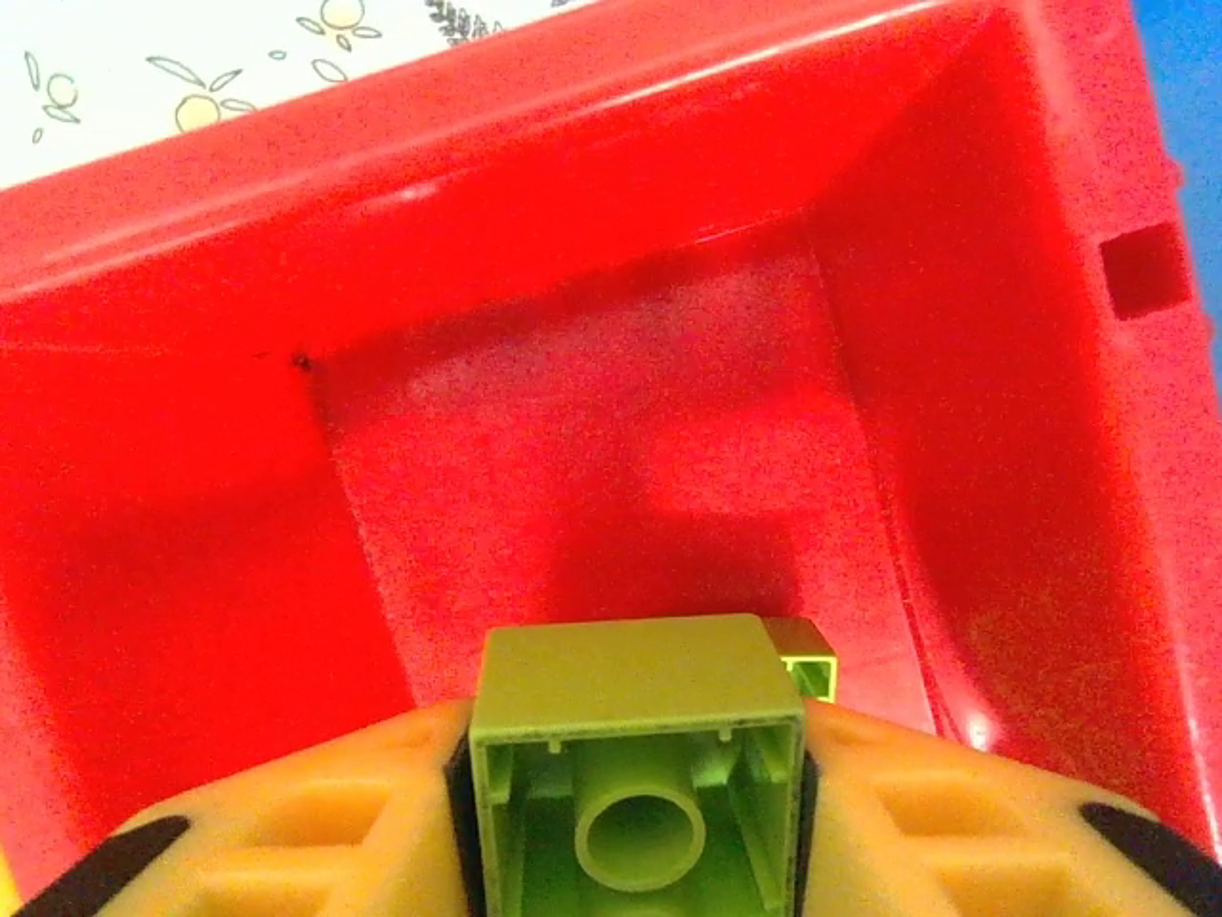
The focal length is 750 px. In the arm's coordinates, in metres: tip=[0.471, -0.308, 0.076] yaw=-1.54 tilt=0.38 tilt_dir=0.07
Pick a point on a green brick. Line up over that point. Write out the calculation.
Green brick: at (634, 713)
Where the gripper would land: (631, 732)
Offset right in the picture ≈ 0.000 m
Offset up in the picture ≈ 0.011 m
Picture right, in the arm's axes = (cos(yaw), sin(yaw)) = (cos(-1.54), sin(-1.54)) = (0.031, -1.000)
Picture up, in the arm's axes = (-sin(yaw), cos(yaw)) = (1.000, 0.031)
Move = offset right * picture right + offset up * picture up = 0.000 * (0.031, -1.000) + 0.011 * (1.000, 0.031) = (0.011, 0.000) m
Goal = tip + move = (0.471, -0.308) + (0.011, 0.000) = (0.482, -0.308) m
Length of the move = sqrt(0.011^2 + 0.000^2) = 0.011 m
Already lined up (within 0.02 m)? 0.011 < 0.02, so yes
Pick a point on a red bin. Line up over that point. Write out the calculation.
Red bin: at (231, 251)
Where the gripper would land: (631, 732)
Offset right in the picture ≈ -0.037 m
Offset up in the picture ≈ 0.057 m
Picture right, in the arm's axes = (cos(yaw), sin(yaw)) = (cos(-1.54), sin(-1.54)) = (0.031, -1.000)
Picture up, in the arm's axes = (-sin(yaw), cos(yaw)) = (1.000, 0.031)
Move = offset right * picture right + offset up * picture up = -0.037 * (0.031, -1.000) + 0.057 * (1.000, 0.031) = (0.056, 0.039) m
Goal = tip + move = (0.471, -0.308) + (0.056, 0.039) = (0.527, -0.269) m
Length of the move = sqrt(0.056^2 + 0.039^2) = 0.068 m
Already lined up (within 0.02 m)? 0.068 >= 0.02, so no
